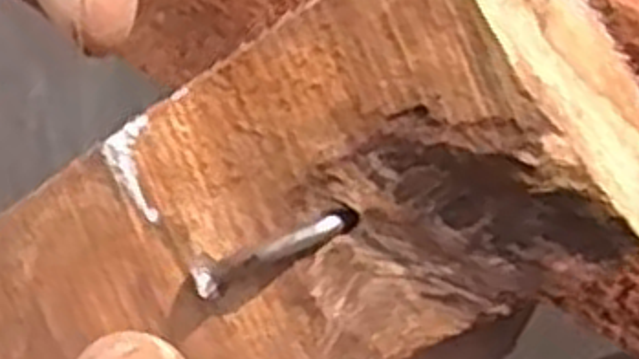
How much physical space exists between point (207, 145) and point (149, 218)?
0.76 inches

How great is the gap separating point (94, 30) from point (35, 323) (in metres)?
0.066

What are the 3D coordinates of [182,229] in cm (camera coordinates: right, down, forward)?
(-2.4, 0.9, 21.4)

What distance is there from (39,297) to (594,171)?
110 millimetres

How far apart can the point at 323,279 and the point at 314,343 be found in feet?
0.038

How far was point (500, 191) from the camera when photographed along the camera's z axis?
7.40 inches

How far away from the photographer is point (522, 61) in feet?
0.587

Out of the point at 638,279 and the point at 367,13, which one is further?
the point at 638,279

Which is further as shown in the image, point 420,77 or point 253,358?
point 253,358

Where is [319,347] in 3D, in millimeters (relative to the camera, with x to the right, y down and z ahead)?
(0, 28, 208)

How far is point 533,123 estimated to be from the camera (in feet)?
0.589

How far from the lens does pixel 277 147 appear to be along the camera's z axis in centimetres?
20.1

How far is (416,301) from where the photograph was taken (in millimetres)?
205

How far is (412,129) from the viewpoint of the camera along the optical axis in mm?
189

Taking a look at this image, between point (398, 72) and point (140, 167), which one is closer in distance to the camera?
point (398, 72)

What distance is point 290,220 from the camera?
0.203 m

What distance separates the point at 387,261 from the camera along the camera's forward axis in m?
0.203

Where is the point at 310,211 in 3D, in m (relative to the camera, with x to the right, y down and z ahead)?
(-0.002, 0.005, 0.202)

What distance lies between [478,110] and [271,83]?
0.113ft

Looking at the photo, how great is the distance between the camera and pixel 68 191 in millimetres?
224
